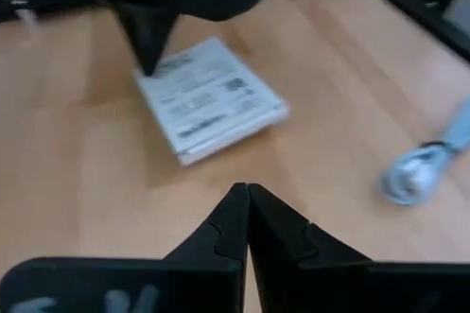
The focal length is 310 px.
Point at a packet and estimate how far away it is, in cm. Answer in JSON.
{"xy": [208, 95], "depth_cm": 23.7}
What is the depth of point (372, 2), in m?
0.339
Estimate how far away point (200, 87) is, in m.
0.244
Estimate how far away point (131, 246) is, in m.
0.186
